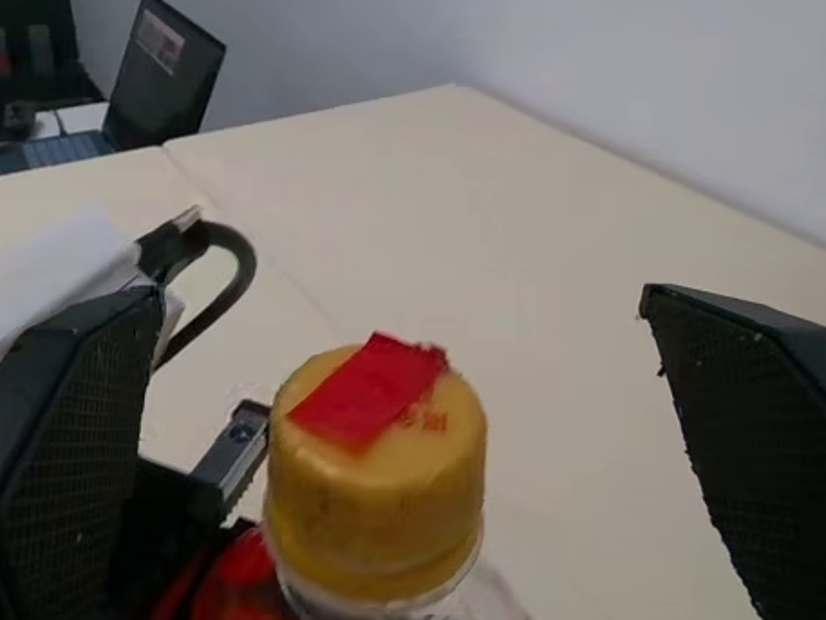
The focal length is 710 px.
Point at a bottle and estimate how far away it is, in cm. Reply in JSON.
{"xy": [362, 573], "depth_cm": 8.1}
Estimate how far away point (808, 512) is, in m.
0.07
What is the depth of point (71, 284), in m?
0.11
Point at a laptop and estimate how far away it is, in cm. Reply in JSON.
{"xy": [172, 58], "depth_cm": 90.4}
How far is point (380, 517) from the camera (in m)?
0.08
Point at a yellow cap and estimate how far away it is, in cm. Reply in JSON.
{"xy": [378, 523], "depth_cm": 7.8}
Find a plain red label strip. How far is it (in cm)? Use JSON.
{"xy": [389, 373], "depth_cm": 9.1}
